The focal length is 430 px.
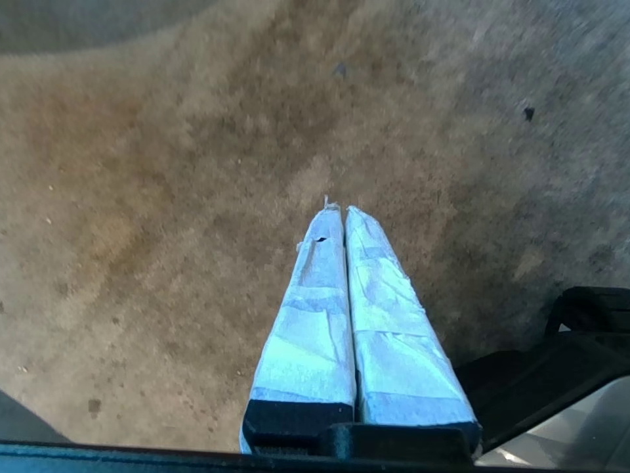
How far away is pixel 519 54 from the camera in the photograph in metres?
0.512

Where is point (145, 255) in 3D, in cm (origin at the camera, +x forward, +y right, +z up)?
(55.7, -22.7, -2.6)

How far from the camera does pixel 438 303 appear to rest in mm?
570

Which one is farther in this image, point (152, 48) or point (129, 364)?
point (129, 364)

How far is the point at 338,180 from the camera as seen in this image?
0.540 metres

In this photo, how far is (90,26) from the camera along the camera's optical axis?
50.7cm

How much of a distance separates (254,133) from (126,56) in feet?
0.595

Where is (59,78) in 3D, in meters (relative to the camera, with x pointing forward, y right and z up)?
(0.518, -0.318, 0.196)

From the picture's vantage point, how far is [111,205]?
1.790 ft

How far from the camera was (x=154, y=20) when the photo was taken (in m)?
0.505

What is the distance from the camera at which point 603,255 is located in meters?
0.558

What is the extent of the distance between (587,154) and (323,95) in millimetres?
333

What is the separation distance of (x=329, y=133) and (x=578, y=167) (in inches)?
12.29

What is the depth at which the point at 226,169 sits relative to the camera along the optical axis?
538 millimetres

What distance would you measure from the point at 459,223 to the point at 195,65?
38.3cm

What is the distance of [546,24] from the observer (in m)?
0.506

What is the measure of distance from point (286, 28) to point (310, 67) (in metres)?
0.053

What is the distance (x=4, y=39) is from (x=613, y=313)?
769mm

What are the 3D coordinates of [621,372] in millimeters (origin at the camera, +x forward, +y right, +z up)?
(361, 256, -113)

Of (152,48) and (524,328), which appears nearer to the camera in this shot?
(152,48)

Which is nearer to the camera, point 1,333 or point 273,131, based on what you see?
point 273,131
